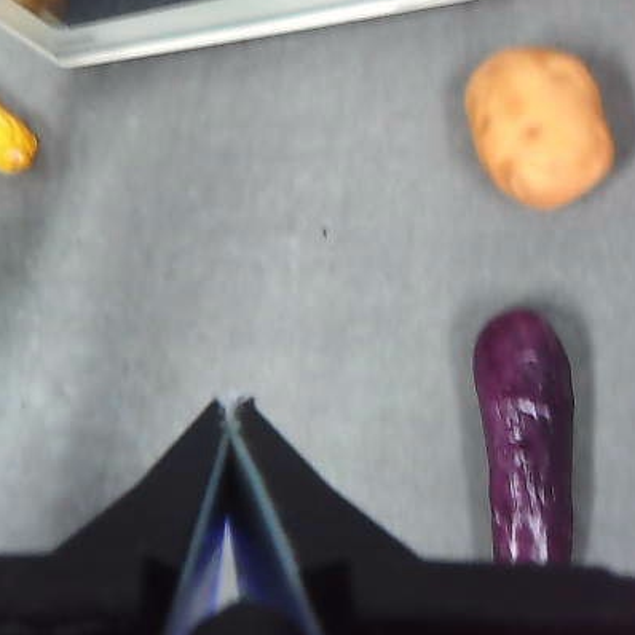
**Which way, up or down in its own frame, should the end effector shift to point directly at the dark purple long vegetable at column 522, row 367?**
To aim directly at the dark purple long vegetable at column 522, row 367, the end effector must shift, in its own frame, down.

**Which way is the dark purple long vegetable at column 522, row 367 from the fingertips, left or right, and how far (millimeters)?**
For the dark purple long vegetable at column 522, row 367: 135mm to the right.

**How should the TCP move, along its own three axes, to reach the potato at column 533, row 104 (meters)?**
In the gripper's frame, the offset from the fingertips to the potato at column 533, row 104 is 0.147m to the right, 0.024m up and 0.246m forward.

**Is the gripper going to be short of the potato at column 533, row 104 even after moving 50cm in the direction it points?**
No.

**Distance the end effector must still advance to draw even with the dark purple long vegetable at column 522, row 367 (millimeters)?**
Roughly 185mm ahead of the tips.

